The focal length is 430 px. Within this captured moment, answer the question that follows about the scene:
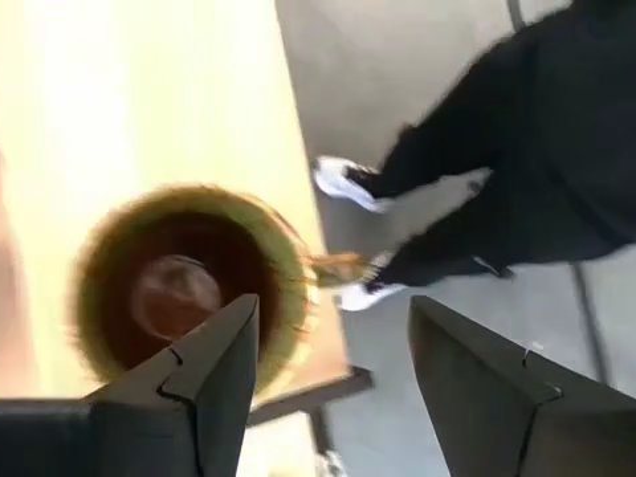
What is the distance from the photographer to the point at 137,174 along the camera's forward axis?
0.431 m

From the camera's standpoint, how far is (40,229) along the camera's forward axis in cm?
39.3

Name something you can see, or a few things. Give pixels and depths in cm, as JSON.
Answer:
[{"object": "mug", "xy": [191, 294], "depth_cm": 27.0}]

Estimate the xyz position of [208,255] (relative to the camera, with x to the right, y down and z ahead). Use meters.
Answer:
(-0.067, 0.010, 0.258)

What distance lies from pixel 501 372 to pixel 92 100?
18.46 inches

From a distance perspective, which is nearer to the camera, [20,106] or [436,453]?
[20,106]

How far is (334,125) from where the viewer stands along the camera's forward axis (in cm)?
144.6

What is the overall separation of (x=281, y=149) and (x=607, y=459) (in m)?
0.318

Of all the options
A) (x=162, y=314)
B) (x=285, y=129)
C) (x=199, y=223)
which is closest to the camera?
(x=199, y=223)

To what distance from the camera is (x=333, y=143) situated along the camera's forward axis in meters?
1.436

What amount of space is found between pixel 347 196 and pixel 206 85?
1.045 meters

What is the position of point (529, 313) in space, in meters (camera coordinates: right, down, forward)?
(0.773, 0.275, 1.592)

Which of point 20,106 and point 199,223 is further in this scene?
point 20,106

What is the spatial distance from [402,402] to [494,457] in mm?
1420

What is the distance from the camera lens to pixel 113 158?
1.393 ft

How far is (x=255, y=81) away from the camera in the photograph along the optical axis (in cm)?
34.8

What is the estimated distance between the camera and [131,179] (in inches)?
16.87

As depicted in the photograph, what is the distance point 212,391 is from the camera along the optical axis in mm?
68
